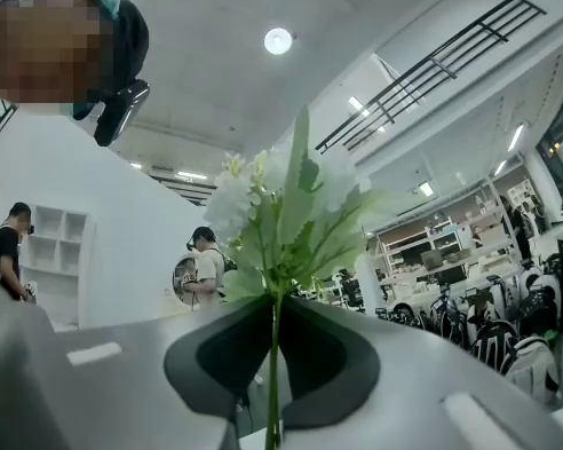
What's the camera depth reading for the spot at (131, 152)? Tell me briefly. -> 4.90 m or so.
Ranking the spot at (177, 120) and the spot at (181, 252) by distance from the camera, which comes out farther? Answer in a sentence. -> The spot at (177, 120) is further away.
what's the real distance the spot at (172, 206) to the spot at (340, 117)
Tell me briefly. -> 5.40 m or so.
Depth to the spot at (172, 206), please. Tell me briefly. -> Estimated at 2.07 m.
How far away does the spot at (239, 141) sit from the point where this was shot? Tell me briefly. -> 5.60 m, roughly.
